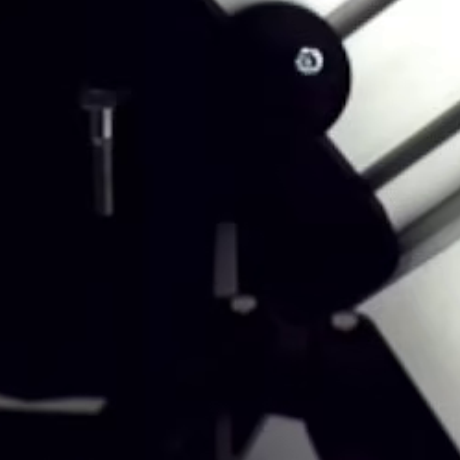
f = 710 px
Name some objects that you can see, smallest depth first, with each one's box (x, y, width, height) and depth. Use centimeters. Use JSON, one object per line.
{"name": "silver metal bolt", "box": [81, 89, 35, 129], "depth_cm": 20.1}
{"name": "silver metal bolt", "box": [294, 46, 31, 30], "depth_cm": 20.7}

